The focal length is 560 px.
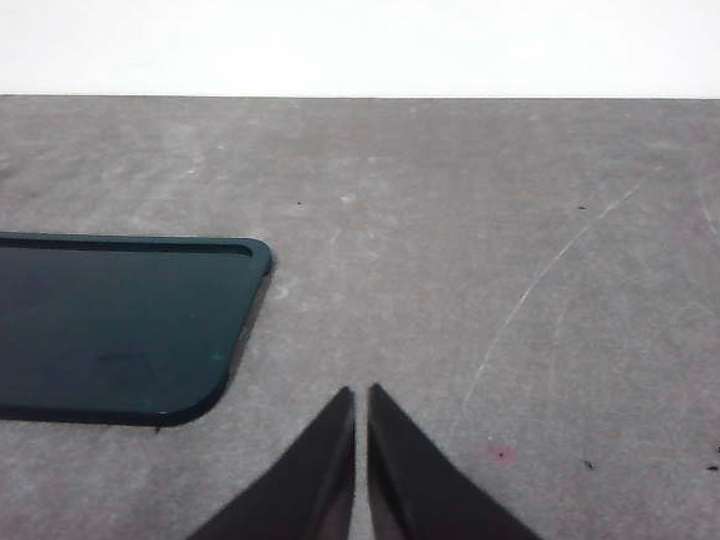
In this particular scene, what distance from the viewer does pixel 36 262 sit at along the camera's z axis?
0.38 m

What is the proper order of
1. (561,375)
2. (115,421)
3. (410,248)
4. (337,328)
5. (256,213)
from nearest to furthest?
(115,421)
(561,375)
(337,328)
(410,248)
(256,213)

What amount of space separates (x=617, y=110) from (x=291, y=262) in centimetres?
45.5

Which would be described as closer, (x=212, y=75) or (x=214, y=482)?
(x=214, y=482)

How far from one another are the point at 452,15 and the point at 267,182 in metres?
0.32

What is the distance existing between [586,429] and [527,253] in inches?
6.06

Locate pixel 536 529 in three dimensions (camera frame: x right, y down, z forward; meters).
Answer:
(0.068, 0.100, 0.220)

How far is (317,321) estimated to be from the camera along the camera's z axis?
1.082 feet

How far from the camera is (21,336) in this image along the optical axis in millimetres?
318

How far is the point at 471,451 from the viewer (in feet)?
0.82

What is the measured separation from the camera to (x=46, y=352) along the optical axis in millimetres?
305

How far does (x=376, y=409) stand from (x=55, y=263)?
0.34m

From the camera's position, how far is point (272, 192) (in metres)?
0.48

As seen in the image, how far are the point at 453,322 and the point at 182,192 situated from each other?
272 mm

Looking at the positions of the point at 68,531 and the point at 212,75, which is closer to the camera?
the point at 68,531

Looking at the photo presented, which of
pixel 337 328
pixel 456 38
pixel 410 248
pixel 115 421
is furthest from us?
pixel 456 38

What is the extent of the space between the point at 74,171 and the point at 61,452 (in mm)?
339

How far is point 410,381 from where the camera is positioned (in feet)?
0.94

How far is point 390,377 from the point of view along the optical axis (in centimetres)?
29.1

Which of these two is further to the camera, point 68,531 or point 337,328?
point 337,328

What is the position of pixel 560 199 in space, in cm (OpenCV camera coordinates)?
(16.1, -5.7, 45.7)

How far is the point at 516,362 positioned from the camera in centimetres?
29.8

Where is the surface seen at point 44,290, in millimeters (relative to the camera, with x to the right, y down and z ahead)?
(-198, 13, 355)
